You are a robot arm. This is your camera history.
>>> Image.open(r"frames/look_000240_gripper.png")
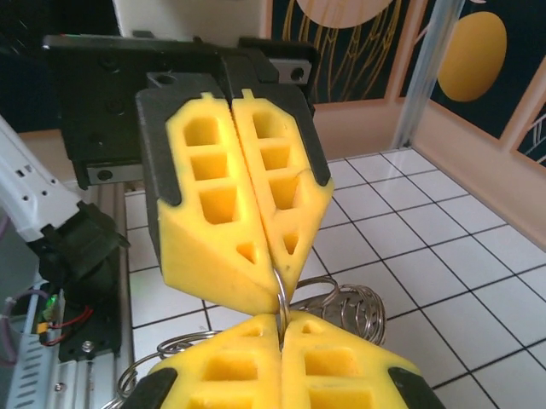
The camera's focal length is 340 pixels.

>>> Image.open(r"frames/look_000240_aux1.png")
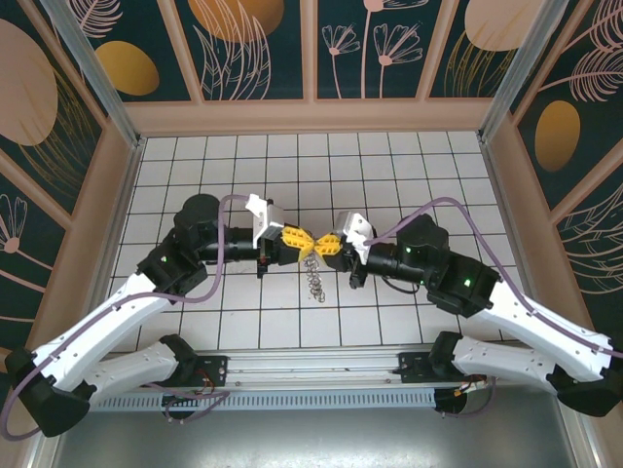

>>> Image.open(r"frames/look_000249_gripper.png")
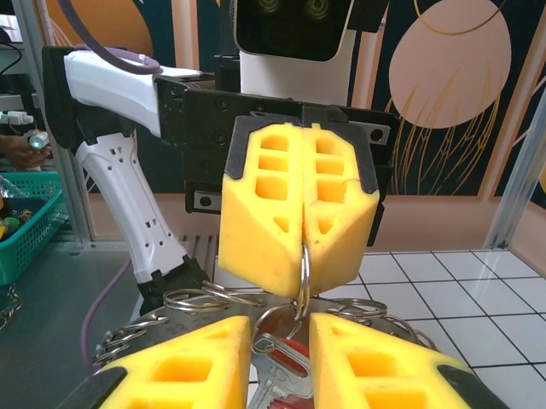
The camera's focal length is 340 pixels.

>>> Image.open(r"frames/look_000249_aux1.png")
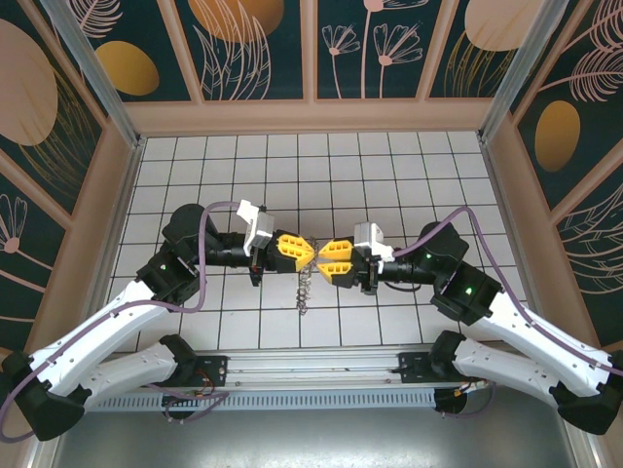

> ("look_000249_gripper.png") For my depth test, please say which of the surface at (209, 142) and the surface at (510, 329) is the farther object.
The farther one is the surface at (510, 329).
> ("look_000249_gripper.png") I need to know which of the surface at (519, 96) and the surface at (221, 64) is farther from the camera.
The surface at (519, 96) is farther.
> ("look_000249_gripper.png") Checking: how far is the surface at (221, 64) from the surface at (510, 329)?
Around 649 mm, point to point.
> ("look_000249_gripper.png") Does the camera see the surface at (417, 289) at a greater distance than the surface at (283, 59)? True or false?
true
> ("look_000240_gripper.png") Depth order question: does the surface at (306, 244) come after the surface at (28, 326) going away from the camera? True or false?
false
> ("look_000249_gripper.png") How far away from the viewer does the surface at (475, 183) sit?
Roughly 805 mm from the viewpoint.
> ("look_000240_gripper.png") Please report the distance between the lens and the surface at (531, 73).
Depth: 613 mm.
